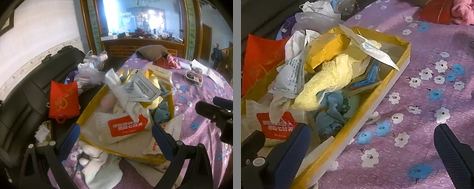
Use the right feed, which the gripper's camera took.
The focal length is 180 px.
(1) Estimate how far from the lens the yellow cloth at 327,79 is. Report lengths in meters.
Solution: ~0.216 meters
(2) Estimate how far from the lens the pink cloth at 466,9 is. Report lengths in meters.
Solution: ~0.346 meters
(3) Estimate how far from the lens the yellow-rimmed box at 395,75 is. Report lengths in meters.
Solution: ~0.266 meters
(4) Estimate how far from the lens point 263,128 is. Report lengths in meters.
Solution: ~0.240 meters
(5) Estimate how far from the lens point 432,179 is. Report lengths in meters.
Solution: ~0.176 meters
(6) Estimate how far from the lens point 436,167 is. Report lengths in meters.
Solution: ~0.185 meters
